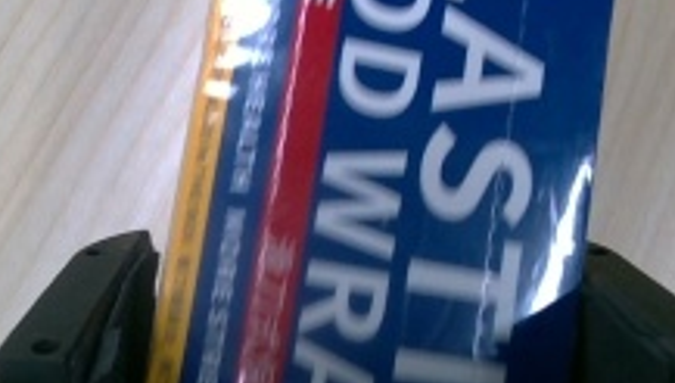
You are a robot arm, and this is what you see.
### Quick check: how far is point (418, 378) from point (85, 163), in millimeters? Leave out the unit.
82

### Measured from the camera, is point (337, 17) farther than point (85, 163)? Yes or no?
No

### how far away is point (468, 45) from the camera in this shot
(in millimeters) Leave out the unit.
84

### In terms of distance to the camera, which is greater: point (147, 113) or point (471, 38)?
point (147, 113)

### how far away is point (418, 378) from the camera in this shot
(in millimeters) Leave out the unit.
78

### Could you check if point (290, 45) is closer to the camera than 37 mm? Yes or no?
No

